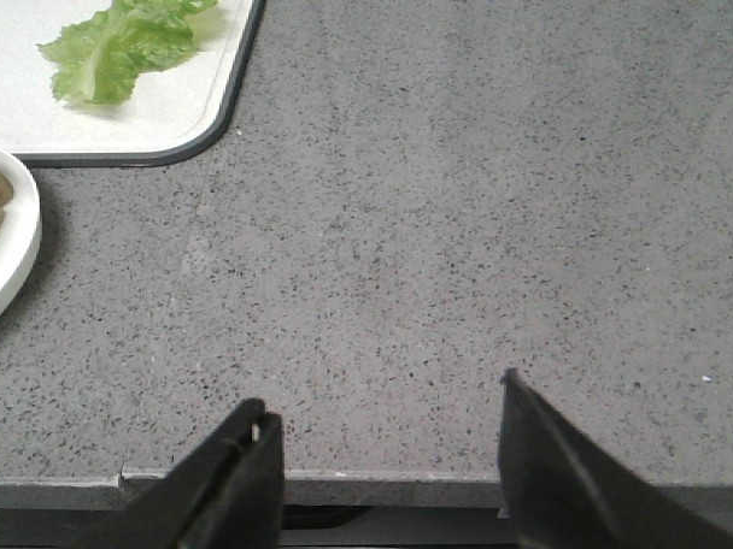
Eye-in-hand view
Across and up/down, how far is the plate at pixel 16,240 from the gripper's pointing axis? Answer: 8.0 inches to the left, 1.1 inches down
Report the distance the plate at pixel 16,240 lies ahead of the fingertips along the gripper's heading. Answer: 8.6 inches
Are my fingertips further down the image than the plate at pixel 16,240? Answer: yes
